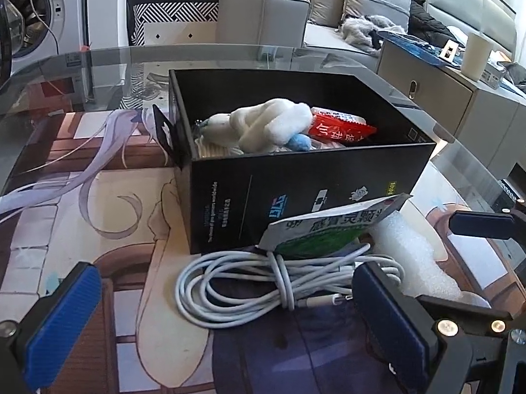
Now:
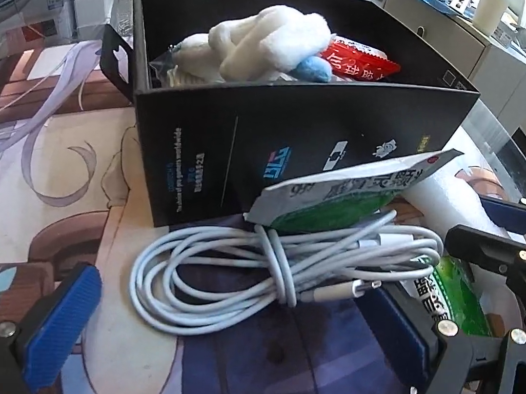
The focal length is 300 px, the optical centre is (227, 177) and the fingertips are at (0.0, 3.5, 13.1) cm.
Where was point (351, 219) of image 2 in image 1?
[333, 248]
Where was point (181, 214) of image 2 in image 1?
[210, 244]
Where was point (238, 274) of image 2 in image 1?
[253, 286]
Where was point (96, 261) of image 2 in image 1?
[147, 278]
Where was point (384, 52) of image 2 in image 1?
[363, 118]
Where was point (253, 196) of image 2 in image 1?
[262, 230]
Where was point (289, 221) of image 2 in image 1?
[287, 248]
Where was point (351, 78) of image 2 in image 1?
[335, 142]
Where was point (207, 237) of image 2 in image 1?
[232, 258]
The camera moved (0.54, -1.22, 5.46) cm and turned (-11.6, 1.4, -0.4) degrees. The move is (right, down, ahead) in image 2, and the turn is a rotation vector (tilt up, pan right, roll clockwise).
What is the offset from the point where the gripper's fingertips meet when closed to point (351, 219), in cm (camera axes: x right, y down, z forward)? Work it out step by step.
Same point in image 1: (333, 248)
Lens distortion: small
Corrected for the turn = (333, 248) rotated by (11.6, -1.4, 0.4) degrees = (322, 186)
Shift in y = 186 - 219 = -33 px
Pixels from centre = 186 - 177 = 9 px
Depth = (focal length * move down - pixels from centre * move ahead) / shift = (300 * (-1.22) - 9 * 5.46) / (-33) = (-366 - 49.14) / (-33) = -415.14 / (-33) = 12.6 cm
Right of the camera ~ 5.6 cm
Down from the camera ~ 1.9 cm
From the fingertips = (right, down, depth) - fingertips = (5.6, 1.9, 12.6) - (0.0, 3.5, 13.1) = (5.6, -1.6, -0.5) cm
Would the fingertips close on that exact spot? no
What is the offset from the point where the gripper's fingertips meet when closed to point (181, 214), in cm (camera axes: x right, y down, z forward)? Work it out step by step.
Same point in image 1: (210, 244)
Lens distortion: small
Corrected for the turn = (210, 244) rotated by (11.6, -1.4, 0.4) degrees = (203, 182)
Shift in y = 182 - 214 = -32 px
Pixels from centre = 182 - 177 = 5 px
Depth = (focal length * move down - pixels from centre * move ahead) / shift = (300 * (-1.22) - 5 * 5.46) / (-32) = (-366 - 27.3) / (-32) = -393.3 / (-32) = 12.3 cm
Right of the camera = (x - centre x) * depth / focal length = (181 - 227) * 12.3 / 300 = -1.9 cm
Down from the camera = (y - centre y) * depth / focal length = (214 - 177) * 12.3 / 300 = 1.5 cm
From the fingertips = (right, down, depth) - fingertips = (-1.9, 1.5, 12.3) - (0.0, 3.5, 13.1) = (-1.9, -2.0, -0.8) cm
Would the fingertips close on that exact spot? no
